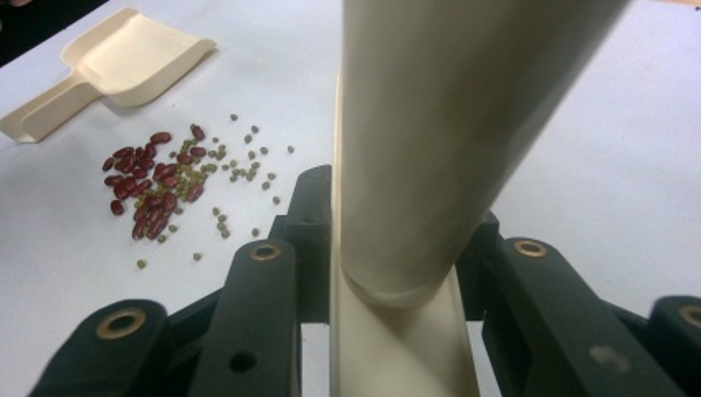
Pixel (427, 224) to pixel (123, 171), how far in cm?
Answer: 28.1 cm
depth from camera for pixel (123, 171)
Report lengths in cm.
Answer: 26.9 cm
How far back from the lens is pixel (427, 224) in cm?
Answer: 5.7 cm
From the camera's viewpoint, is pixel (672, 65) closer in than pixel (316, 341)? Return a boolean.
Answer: false
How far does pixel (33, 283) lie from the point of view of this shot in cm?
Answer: 22.8 cm
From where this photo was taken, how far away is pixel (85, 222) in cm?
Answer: 24.9 cm
